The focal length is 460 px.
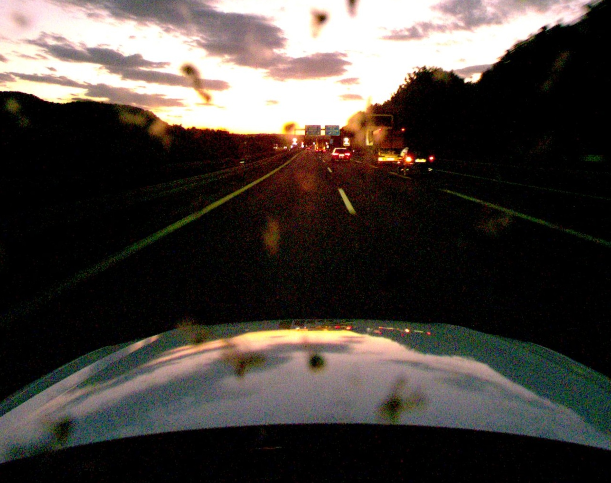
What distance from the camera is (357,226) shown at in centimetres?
908

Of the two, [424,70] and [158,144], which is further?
[424,70]

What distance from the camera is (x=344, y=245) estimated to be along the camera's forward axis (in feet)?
24.3

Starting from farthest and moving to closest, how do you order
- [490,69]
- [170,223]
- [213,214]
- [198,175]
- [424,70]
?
[424,70]
[490,69]
[198,175]
[213,214]
[170,223]

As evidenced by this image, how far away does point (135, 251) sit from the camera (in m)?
7.03

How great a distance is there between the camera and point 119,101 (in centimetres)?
1116

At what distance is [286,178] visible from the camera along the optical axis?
2352 cm

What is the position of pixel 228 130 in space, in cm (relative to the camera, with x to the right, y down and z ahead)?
(-370, -517, 2159)

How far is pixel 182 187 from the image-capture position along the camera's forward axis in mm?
12463

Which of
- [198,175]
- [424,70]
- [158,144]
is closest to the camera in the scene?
[158,144]

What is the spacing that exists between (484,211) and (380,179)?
11379mm

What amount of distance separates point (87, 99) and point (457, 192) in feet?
37.5

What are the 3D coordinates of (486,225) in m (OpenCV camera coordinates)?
(3.48, -0.31, 8.95)

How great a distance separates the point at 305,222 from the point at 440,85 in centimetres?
6443

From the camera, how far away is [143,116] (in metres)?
11.6

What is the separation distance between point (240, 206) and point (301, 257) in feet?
19.8

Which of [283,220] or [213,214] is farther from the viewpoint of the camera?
[213,214]

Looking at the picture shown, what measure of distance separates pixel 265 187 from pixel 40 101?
10.1 m

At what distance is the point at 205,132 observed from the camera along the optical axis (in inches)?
792

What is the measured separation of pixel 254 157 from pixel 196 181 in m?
13.5

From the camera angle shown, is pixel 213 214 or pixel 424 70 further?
pixel 424 70

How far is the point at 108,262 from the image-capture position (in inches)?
258

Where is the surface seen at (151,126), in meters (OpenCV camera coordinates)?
(-3.99, -2.89, 11.61)
